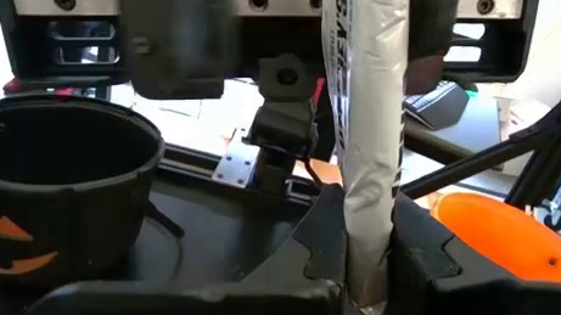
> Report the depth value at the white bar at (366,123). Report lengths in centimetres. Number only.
7.4
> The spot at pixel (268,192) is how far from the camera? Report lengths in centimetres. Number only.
56.9
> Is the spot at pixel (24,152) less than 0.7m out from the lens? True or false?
True
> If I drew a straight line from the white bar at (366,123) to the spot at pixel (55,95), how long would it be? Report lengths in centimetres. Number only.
45.1
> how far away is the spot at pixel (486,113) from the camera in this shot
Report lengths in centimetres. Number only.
106.3
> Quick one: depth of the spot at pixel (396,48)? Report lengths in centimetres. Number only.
6.9
